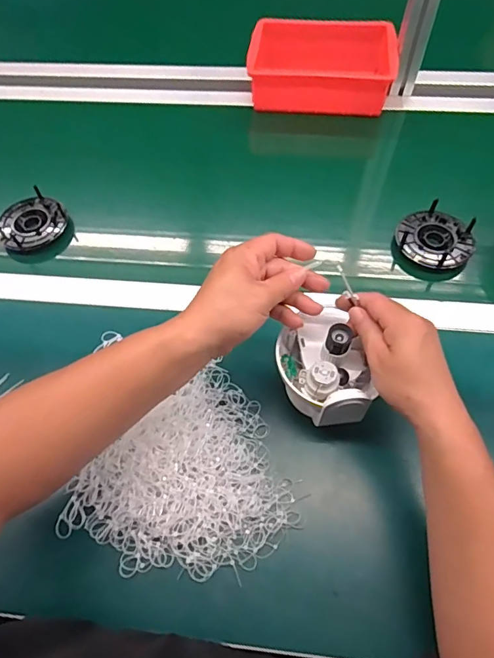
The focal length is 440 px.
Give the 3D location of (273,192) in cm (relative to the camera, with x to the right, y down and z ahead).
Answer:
(6.5, -34.0, 109.5)

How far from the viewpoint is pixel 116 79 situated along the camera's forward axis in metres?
0.89

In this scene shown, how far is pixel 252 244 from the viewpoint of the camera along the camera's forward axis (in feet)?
1.29

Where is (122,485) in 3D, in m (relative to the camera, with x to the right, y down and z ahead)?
(-0.126, 0.158, 0.443)

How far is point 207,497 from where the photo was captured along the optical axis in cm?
43.5

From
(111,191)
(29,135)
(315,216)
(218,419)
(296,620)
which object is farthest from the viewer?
(315,216)

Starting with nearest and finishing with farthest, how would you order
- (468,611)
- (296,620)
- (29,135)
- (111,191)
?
1. (468,611)
2. (296,620)
3. (29,135)
4. (111,191)

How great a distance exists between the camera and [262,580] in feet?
1.36

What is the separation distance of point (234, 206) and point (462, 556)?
94.6cm

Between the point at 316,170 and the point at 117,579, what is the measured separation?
89.7 centimetres

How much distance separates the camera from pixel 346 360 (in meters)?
0.45

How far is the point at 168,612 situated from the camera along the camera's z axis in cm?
40.4

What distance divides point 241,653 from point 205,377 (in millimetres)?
265

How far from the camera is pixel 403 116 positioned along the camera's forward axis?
2.655 feet

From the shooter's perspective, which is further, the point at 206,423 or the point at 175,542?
the point at 206,423

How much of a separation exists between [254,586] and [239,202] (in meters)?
0.90

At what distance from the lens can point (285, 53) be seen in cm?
81.5

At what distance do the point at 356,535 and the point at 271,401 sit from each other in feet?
0.53

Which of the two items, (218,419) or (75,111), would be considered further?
(75,111)

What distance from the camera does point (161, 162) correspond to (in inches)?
39.68

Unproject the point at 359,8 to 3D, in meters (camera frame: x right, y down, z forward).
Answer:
(0.287, -0.814, 1.123)

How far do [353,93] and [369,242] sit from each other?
0.40 meters

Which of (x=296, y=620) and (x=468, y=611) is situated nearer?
(x=468, y=611)
